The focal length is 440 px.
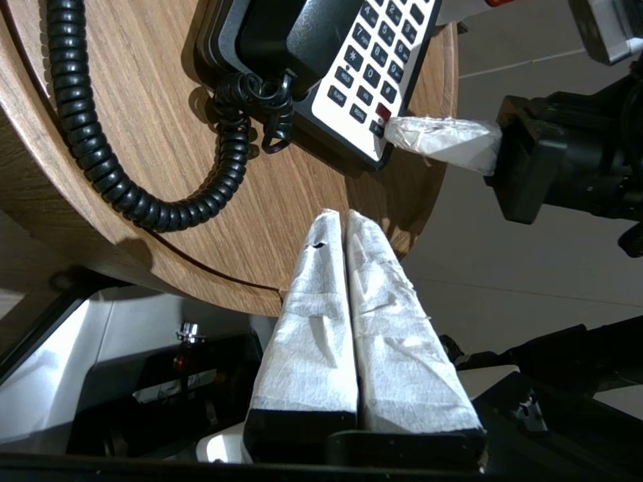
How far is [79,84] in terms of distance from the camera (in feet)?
0.604

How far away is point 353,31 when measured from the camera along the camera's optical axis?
10.72 inches

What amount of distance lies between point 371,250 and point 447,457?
0.186 ft

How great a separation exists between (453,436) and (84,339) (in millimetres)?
625

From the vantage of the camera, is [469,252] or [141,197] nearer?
[141,197]

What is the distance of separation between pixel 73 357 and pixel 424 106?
53.8 cm

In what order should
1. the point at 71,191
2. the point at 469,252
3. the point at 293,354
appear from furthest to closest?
the point at 469,252, the point at 71,191, the point at 293,354

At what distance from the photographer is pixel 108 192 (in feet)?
0.652

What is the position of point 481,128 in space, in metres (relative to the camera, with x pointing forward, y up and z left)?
(0.291, 0.074, -0.105)

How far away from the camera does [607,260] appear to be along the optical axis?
84.6cm

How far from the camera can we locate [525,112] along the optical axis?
0.934 feet

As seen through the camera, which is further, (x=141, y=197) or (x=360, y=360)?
(x=141, y=197)

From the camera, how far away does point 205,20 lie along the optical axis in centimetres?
23.0

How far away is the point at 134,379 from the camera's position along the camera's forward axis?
24.38 inches

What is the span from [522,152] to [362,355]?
228mm

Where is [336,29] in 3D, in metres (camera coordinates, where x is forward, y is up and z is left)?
(0.227, 0.110, -0.008)

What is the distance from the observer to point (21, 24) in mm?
176

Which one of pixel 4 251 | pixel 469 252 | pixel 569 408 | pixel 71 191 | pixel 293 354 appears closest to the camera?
pixel 293 354

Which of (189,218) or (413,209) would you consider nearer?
(189,218)

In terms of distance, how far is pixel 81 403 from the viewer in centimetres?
57.0

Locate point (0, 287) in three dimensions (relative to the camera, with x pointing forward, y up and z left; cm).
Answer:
(69.1, -7.8, 53.5)

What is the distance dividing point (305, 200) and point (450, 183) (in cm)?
87.4

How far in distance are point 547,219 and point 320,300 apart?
0.970 m
